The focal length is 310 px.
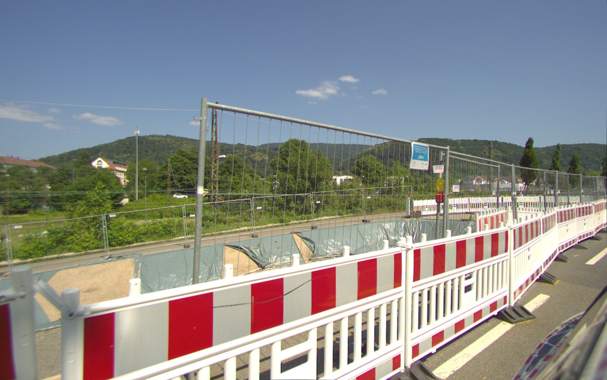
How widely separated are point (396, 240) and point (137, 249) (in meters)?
14.1

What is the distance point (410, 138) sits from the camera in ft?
11.6

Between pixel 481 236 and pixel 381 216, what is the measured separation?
1445 cm

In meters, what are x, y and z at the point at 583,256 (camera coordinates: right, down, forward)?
(6.25, 1.49, 6.91)

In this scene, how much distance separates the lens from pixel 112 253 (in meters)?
16.1

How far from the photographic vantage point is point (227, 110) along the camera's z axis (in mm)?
2156

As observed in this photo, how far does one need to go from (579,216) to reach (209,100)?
33.7 ft

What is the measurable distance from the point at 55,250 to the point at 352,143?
67.1ft

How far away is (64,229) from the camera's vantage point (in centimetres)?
1780

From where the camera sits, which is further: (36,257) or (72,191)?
(72,191)

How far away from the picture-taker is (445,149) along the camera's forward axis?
4319 millimetres

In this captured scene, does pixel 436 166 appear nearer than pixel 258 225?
Yes

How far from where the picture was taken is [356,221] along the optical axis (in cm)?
1934

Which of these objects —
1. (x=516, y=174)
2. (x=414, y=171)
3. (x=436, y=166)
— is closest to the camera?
(x=414, y=171)

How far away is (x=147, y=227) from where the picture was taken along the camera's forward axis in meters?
19.0

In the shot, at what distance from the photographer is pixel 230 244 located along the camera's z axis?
14.9 metres

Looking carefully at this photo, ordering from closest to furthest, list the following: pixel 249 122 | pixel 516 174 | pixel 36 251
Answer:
pixel 249 122 → pixel 516 174 → pixel 36 251

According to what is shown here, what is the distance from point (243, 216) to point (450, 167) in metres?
19.8

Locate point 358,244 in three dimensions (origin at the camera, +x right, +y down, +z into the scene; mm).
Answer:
(3111, 2955, 16665)

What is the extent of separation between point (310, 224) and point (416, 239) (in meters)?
6.00

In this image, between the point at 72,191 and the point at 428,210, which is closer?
the point at 428,210

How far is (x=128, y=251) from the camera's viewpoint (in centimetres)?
1592

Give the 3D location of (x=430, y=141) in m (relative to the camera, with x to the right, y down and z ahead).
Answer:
(1.58, -0.52, 3.79)
